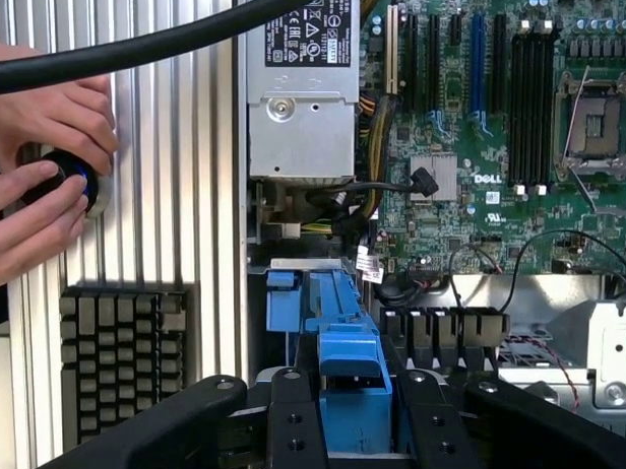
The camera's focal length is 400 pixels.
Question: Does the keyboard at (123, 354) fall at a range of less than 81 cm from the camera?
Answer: Yes.

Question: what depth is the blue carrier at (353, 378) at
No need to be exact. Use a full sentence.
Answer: In this image, the depth of the blue carrier at (353, 378) is roughly 11 cm.

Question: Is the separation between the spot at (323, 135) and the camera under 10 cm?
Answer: No.

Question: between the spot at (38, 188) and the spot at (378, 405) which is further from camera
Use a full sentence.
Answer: For the spot at (38, 188) versus the spot at (378, 405), the deeper object is the spot at (38, 188).

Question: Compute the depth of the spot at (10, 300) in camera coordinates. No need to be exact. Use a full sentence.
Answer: The spot at (10, 300) lies at roughly 42 cm from the camera.

